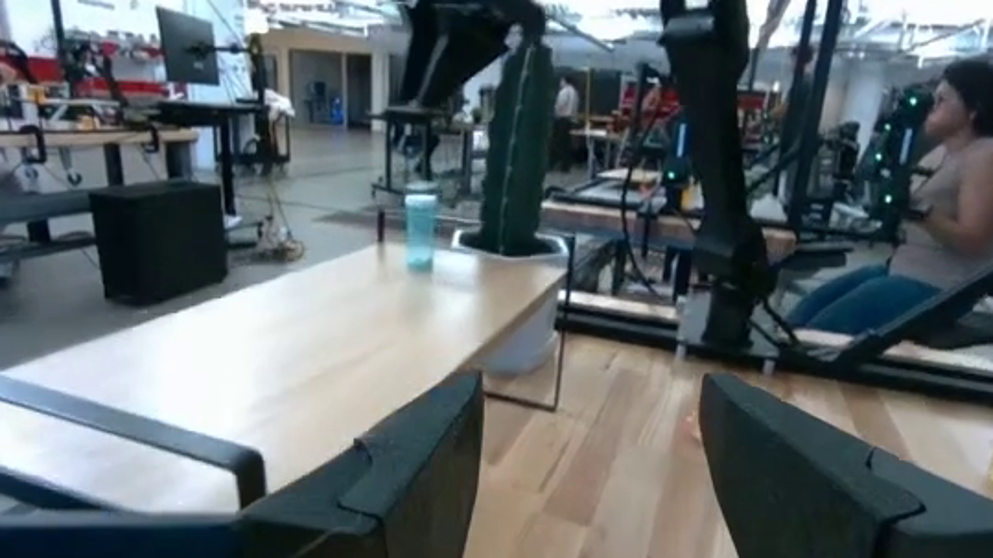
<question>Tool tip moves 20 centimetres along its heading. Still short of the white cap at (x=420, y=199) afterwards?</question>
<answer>Yes.</answer>
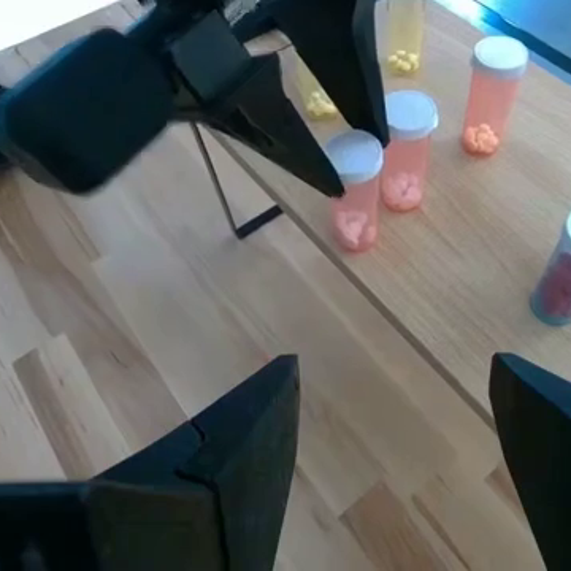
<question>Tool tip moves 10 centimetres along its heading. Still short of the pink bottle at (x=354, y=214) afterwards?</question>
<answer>Yes.</answer>
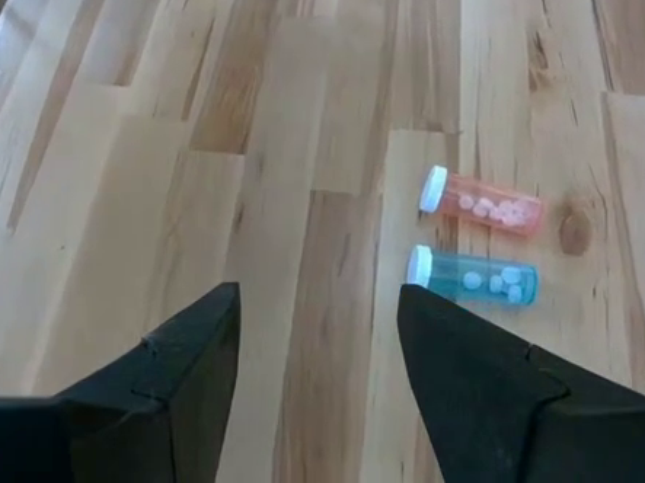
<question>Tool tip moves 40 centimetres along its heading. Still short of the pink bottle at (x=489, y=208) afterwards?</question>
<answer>No.</answer>
